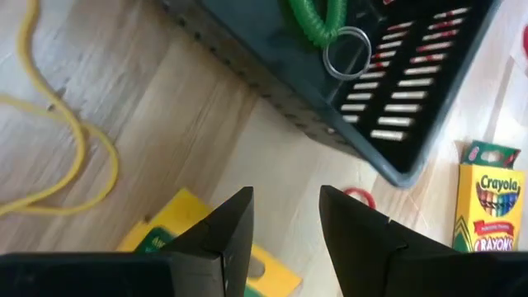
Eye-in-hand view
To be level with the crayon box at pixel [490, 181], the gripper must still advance 78 millimetres.
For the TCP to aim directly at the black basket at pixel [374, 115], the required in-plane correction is 37 millimetres right and 30 millimetres up.
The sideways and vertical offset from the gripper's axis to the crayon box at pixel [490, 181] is 154 millimetres right and 32 millimetres down.
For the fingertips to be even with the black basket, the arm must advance 18 millimetres.
